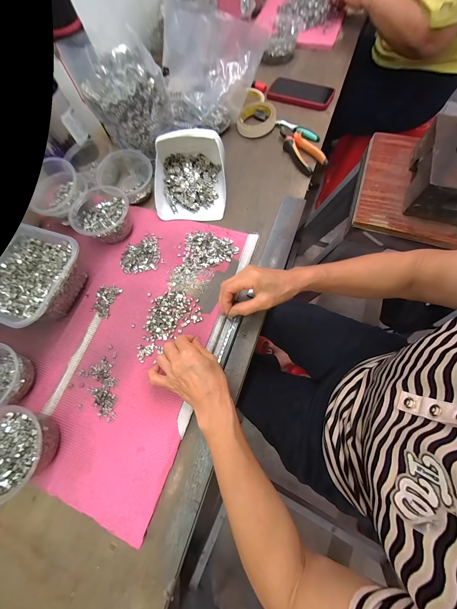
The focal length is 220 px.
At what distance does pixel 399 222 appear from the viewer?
0.480 m

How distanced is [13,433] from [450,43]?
1.350 metres

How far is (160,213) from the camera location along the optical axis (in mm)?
470

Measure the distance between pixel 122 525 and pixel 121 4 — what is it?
3.766 feet

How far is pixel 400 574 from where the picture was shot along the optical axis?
0.173 m

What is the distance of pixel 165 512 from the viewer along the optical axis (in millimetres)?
310

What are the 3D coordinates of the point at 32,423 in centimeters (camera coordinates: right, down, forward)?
(-28.1, 17.1, 30.9)

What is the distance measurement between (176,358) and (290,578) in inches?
10.06

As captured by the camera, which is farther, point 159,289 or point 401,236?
point 401,236

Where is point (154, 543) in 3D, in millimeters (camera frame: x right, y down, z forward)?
(-102, 329, 298)

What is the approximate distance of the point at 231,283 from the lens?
330 mm

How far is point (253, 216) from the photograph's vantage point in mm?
476

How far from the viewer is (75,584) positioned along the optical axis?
0.293 m

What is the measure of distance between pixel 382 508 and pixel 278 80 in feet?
2.995

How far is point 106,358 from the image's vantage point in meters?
0.383

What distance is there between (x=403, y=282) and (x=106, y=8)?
3.266 ft

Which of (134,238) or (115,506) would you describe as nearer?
(115,506)

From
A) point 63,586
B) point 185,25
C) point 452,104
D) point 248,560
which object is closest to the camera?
point 248,560

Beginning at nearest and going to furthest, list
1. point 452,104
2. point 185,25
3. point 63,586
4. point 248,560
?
point 248,560
point 63,586
point 185,25
point 452,104

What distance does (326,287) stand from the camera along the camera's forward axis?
13.76 inches

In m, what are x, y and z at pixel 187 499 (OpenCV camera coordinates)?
(-0.060, 0.283, 0.315)

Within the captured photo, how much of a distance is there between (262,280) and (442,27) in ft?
3.028
